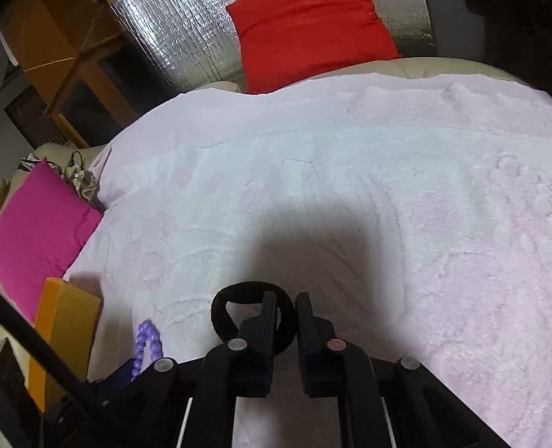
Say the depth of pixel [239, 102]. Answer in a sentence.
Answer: Pixel [239, 102] lies at roughly 0.424 m from the camera.
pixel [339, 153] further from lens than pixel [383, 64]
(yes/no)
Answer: no
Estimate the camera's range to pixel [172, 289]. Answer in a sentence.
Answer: Pixel [172, 289] has a depth from the camera of 0.200 m.
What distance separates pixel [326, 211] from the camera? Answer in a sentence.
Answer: The scene depth at pixel [326, 211] is 0.177 m.
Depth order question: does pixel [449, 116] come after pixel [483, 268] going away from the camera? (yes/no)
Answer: yes
